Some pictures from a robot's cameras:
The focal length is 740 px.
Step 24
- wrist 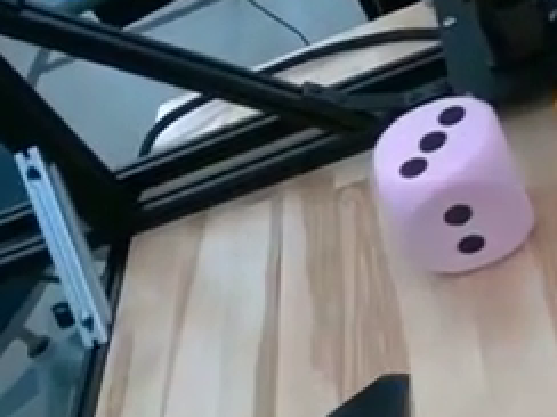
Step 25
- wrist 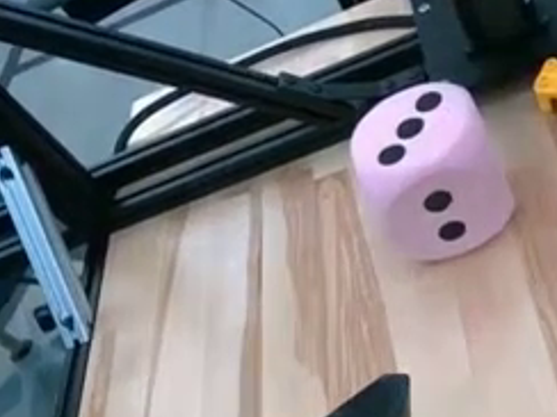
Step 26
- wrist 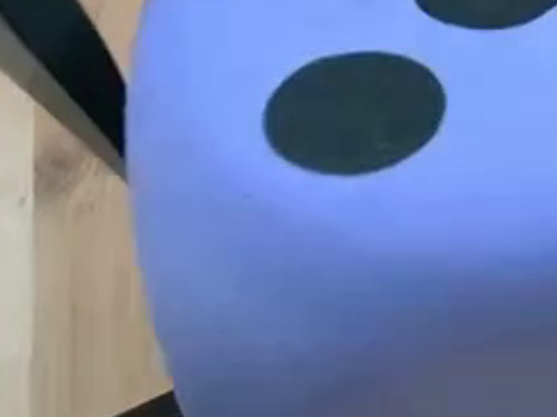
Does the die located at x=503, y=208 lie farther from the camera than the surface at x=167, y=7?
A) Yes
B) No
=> B
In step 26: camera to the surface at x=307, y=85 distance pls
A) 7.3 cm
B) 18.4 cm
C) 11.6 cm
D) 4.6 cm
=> A
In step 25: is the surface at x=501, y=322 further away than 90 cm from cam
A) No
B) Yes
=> A
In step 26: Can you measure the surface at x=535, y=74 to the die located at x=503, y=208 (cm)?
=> 1.5 cm
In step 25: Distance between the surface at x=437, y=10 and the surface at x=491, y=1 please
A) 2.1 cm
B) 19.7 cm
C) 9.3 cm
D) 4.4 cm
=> C
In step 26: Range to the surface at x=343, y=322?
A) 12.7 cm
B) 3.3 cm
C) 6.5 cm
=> C
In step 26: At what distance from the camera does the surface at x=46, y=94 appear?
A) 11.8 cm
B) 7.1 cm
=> A
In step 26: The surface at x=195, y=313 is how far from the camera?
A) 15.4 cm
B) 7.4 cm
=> B
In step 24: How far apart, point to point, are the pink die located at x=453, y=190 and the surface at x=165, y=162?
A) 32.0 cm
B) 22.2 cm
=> A
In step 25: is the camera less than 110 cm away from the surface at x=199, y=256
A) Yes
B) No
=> A
